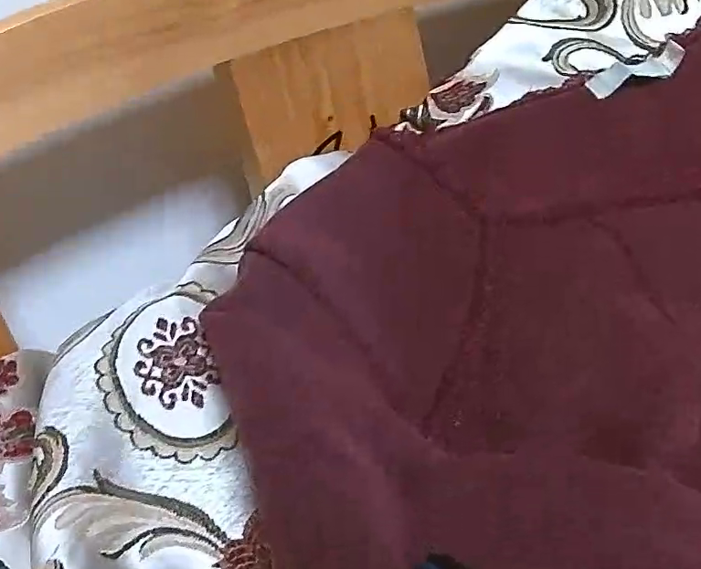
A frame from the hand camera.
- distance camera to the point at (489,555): 15.4 centimetres
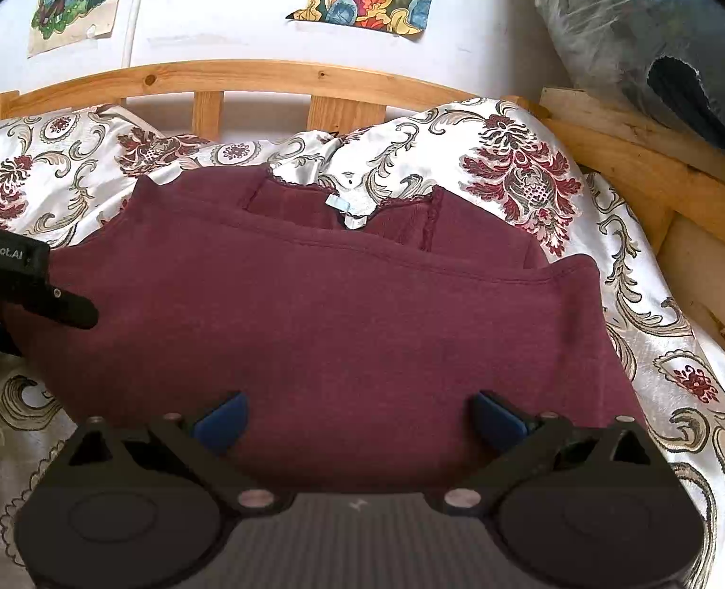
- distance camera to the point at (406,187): 34.8 centimetres
